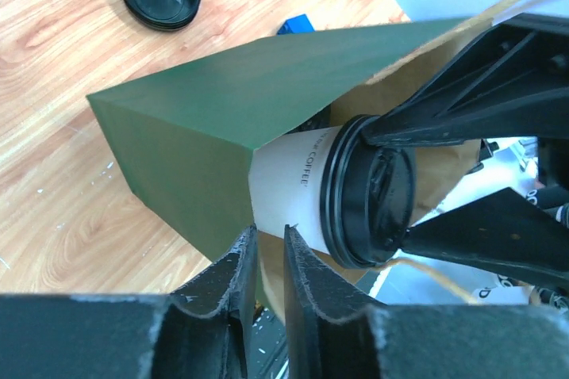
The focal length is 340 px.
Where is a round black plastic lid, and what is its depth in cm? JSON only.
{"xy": [165, 14], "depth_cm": 40.8}
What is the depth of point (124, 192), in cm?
37.4
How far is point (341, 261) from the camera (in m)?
0.18
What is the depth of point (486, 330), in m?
0.03
